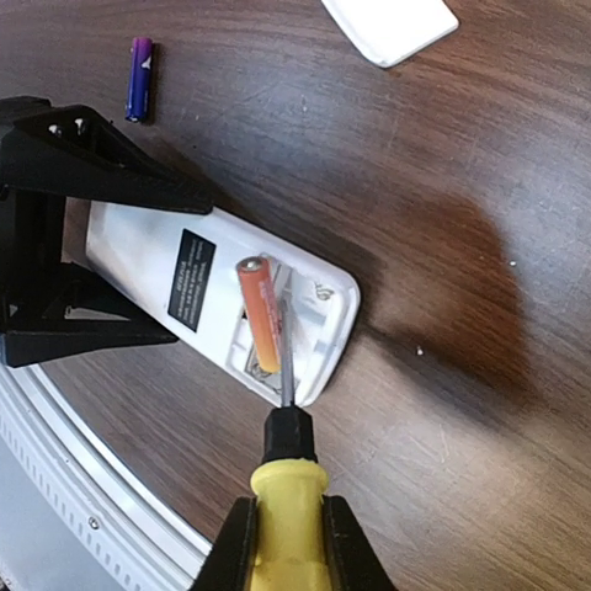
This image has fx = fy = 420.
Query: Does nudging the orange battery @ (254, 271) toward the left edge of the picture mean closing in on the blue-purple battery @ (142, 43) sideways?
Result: yes
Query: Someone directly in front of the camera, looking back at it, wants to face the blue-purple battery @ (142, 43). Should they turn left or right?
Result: right
